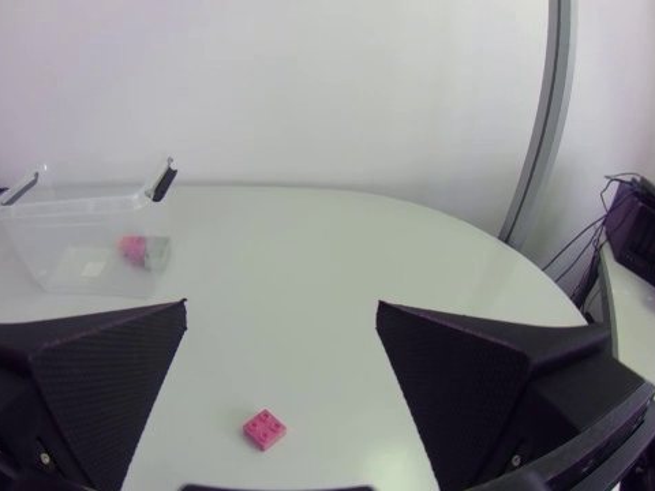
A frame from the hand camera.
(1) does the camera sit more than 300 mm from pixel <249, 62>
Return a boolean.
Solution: true
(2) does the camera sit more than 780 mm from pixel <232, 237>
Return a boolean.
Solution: false
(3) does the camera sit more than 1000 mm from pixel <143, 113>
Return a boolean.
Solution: false
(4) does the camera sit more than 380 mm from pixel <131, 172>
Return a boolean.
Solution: true
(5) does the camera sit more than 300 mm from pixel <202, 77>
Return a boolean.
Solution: true
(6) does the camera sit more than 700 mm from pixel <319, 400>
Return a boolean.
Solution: false
